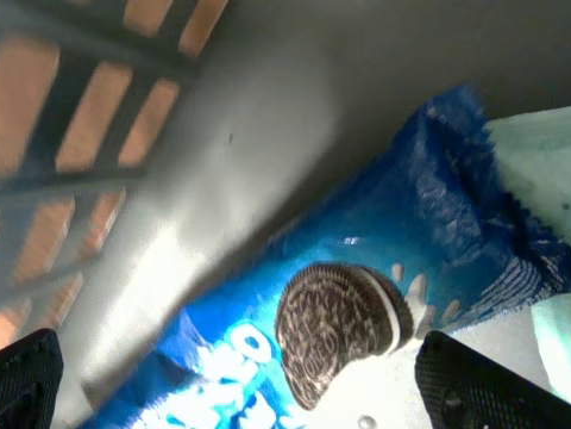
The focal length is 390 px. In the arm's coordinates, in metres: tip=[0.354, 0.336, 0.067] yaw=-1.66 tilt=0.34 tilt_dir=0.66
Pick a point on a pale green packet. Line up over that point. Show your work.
Pale green packet: pixel (554, 143)
Where the gripper would land: (252, 309)
Offset right in the image ≈ 0.076 m
Offset up in the image ≈ 0.051 m
Image right, in the arm's axes = (cos(yaw), sin(yaw)) = (cos(-1.66), sin(-1.66)) = (-0.089, -0.996)
Image up, in the arm's axes = (-sin(yaw), cos(yaw)) = (0.996, -0.089)
Move = offset right × image right + offset up × image up = 0.076 × (-0.089, -0.996) + 0.051 × (0.996, -0.089) = (0.044, -0.080) m
Goal = tip + move = (0.354, 0.336) + (0.044, -0.080) = (0.398, 0.256) m
Distance to move = √(0.044² + (-0.080)²) = 0.091 m
Already lined up (within 0.02 m)? 0.091 ≥ 0.02, so no
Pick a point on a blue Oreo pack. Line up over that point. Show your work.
Blue Oreo pack: pixel (419, 254)
Where the gripper would land: (252, 309)
Offset right in the image ≈ 0.045 m
Offset up in the image ≈ 0.022 m
Image right, in the arm's axes = (cos(yaw), sin(yaw)) = (cos(-1.66), sin(-1.66)) = (-0.089, -0.996)
Image up, in the arm's axes = (-sin(yaw), cos(yaw)) = (0.996, -0.089)
Move = offset right × image right + offset up × image up = 0.045 × (-0.089, -0.996) + 0.022 × (0.996, -0.089) = (0.018, -0.047) m
Goal = tip + move = (0.354, 0.336) + (0.018, -0.047) = (0.372, 0.289) m
Distance to move = √(0.018² + (-0.047)²) = 0.050 m
Already lined up (within 0.02 m)? 0.050 ≥ 0.02, so no
